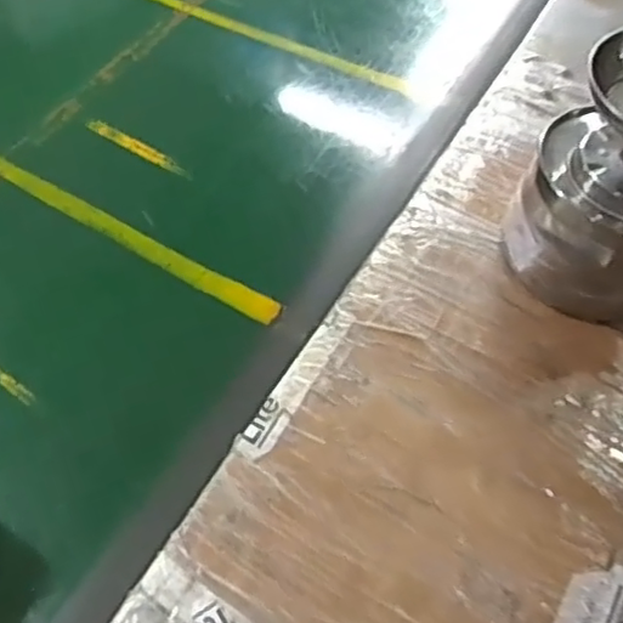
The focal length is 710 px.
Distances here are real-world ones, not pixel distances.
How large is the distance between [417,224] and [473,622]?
32.6 cm

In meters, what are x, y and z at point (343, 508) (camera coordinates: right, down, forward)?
(0.016, 0.133, 0.532)

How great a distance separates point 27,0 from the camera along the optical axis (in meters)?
1.666

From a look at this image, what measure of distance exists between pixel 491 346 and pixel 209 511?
0.260m

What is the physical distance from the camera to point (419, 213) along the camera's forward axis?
688 mm

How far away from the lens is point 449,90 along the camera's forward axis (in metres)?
0.837

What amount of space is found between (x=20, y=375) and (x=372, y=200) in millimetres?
401

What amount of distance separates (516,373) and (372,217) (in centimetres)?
23.0

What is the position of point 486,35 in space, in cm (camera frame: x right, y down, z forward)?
(21.4, -35.2, 91.6)

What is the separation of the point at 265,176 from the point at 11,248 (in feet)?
0.892

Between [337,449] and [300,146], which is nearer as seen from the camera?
[337,449]

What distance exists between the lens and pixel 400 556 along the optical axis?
52.2 centimetres

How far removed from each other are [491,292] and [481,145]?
186 mm

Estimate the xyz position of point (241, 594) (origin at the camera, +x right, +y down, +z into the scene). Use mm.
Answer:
(-51, 181, 493)

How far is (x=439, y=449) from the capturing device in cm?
56.4

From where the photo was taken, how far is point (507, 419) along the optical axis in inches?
22.94

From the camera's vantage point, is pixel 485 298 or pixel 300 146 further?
pixel 300 146

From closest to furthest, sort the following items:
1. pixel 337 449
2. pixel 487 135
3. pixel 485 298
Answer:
pixel 337 449, pixel 485 298, pixel 487 135

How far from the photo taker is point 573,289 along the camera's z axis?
625mm

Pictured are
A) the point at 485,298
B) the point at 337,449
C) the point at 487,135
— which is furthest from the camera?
the point at 487,135

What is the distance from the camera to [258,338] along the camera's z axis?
0.638 meters

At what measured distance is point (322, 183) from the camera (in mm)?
763

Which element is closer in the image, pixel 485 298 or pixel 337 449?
pixel 337 449
